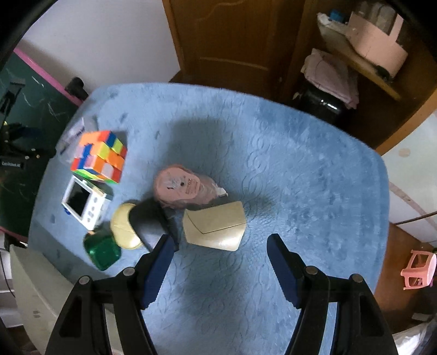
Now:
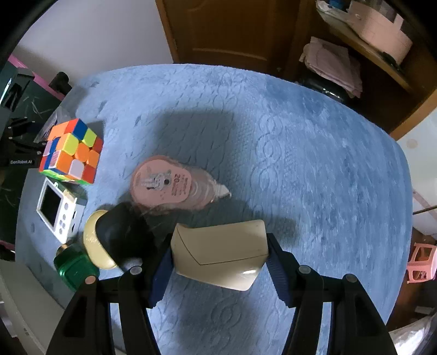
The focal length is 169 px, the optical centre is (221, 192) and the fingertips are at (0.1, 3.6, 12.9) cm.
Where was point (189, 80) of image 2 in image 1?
[198, 102]
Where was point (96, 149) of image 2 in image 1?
[122, 155]
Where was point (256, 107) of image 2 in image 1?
[250, 128]
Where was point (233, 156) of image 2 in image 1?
[231, 166]
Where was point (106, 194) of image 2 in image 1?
[131, 191]
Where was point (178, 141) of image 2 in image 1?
[190, 153]
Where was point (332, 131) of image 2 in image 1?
[311, 147]
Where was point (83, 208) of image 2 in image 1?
[109, 202]
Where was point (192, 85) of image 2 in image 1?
[201, 107]
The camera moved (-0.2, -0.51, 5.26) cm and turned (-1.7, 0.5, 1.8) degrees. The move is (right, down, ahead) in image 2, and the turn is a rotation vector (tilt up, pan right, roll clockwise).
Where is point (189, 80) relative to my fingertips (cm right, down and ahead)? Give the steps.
In image 1: (198, 102)
Lens distortion: too large to triangulate
Depth ~ 16.8 cm
Right of the camera ~ -3.8 cm
Down from the camera ~ -13.5 cm
From the fingertips = (right, down, depth) - fingertips = (-3.8, -13.5, 16.8) - (0.1, 3.6, 12.9) = (-3.9, -17.1, 3.9) cm
Between the fingers? no
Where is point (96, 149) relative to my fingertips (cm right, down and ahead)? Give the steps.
In image 1: (122, 155)
Lens distortion: too large to triangulate
Depth ~ 14.5 cm
Right of the camera ~ -13.8 cm
Down from the camera ~ -4.8 cm
From the fingertips = (right, down, depth) - fingertips = (-13.8, -4.8, 14.5) - (0.1, 3.6, 12.9) = (-13.9, -8.4, 1.6) cm
Between the fingers? no
